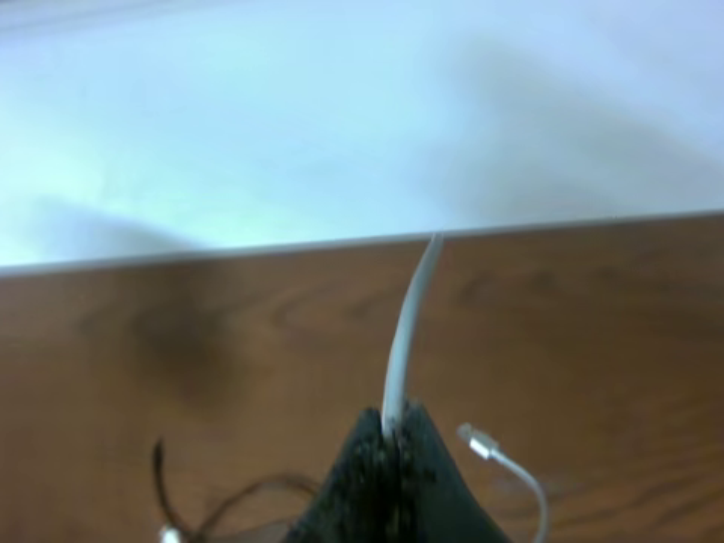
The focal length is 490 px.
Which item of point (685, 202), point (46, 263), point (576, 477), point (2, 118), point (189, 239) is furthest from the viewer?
point (46, 263)

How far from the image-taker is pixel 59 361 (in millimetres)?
683

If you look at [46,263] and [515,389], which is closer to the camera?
[515,389]

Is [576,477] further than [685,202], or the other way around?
[685,202]

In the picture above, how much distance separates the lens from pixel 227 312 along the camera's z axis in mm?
665

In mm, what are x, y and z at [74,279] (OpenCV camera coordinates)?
(-434, 13, 752)

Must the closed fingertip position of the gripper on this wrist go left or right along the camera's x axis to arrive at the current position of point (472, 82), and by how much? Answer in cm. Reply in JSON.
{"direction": "right", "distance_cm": 9.8}

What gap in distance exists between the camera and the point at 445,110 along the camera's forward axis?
47.3 centimetres

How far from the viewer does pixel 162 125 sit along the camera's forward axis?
507 mm

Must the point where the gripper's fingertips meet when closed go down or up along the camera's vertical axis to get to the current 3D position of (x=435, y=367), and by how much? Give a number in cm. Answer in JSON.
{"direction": "down", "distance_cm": 7.7}

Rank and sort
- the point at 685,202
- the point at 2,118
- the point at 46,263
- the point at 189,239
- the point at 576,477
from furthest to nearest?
the point at 46,263 → the point at 189,239 → the point at 685,202 → the point at 2,118 → the point at 576,477

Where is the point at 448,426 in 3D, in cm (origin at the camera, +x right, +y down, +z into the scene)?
(9.5, 16.8, 53.1)

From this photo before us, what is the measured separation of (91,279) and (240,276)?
24.3 centimetres

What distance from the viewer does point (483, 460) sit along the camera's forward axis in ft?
1.659

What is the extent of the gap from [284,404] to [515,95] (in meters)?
0.420

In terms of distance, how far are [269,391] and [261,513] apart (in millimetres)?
134

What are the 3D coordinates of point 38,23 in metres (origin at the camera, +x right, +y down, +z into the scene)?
(-0.273, -0.210, 0.419)

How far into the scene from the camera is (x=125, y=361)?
2.167ft

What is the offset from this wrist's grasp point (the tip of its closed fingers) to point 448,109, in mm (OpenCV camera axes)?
(81, -192, 376)

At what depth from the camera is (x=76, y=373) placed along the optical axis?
66.8 centimetres

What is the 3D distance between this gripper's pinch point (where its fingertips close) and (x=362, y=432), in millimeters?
19

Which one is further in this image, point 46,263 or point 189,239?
point 46,263

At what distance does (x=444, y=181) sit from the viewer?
0.562 meters

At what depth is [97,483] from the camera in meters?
0.583

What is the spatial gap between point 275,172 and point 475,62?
0.820ft

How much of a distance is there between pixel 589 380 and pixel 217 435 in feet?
1.398

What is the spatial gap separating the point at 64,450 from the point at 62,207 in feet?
0.999
